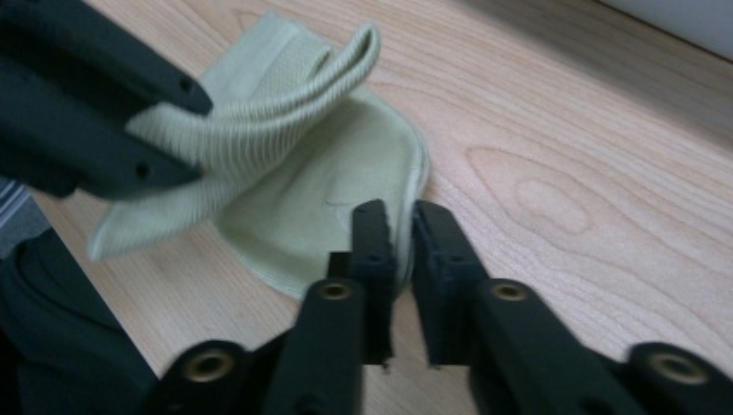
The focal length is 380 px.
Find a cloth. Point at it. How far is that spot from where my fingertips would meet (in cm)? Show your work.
Where the fingertips would meet: at (395, 229), depth ≈ 11.2 cm
Cloth: at (268, 194), depth ≈ 12.4 cm
Ahead = object depth − fingertip depth = 12.4 − 11.2 = 1.2 cm
Right of the fingertips ≈ -4.1 cm
Down from the fingertips ≈ -1.1 cm
Distance = √(ahead² + right² + down²) = √(1.2² + (-4.1)² + (-1.1)²) = 4.4 cm
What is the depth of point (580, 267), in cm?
11.1
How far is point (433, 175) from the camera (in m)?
0.130
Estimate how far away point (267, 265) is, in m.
0.122
